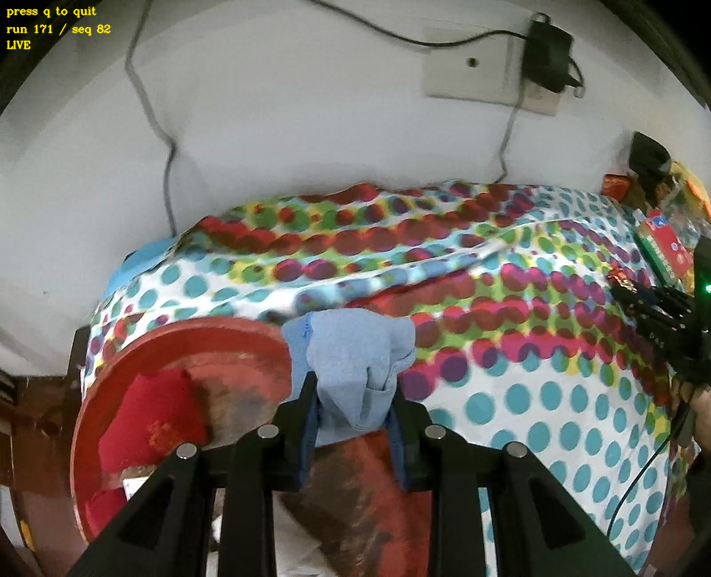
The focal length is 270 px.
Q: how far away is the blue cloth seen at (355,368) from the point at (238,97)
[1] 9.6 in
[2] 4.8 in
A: [1]
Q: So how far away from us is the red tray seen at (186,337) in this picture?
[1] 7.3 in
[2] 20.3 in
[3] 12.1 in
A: [1]
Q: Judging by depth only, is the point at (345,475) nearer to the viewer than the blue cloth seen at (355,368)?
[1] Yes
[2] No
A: [2]
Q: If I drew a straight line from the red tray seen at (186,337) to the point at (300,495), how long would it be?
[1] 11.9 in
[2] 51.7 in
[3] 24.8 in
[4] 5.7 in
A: [4]
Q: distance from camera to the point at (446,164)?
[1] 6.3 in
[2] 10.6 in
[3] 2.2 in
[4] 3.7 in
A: [2]
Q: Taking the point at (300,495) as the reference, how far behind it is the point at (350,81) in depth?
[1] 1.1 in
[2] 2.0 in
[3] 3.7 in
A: [1]
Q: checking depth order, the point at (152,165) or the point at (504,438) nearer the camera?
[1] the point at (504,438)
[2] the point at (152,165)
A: [1]
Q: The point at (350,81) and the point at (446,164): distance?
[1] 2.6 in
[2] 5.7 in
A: [2]
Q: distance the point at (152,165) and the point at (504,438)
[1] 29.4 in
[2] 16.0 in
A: [2]
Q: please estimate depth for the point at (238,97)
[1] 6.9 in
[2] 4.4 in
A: [1]
